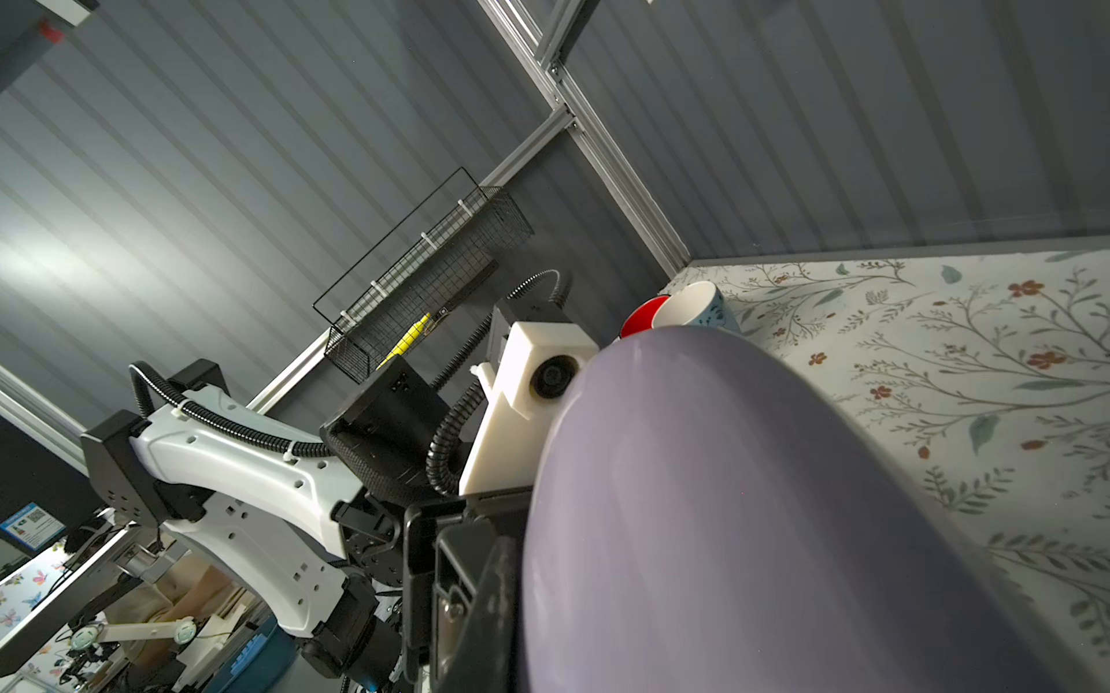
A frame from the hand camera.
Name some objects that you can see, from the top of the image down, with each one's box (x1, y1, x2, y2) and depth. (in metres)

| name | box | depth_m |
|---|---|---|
| black wire basket | [313, 168, 534, 383] | 0.731 |
| light blue cup | [652, 281, 739, 334] | 0.444 |
| red cup | [619, 295, 669, 339] | 0.567 |

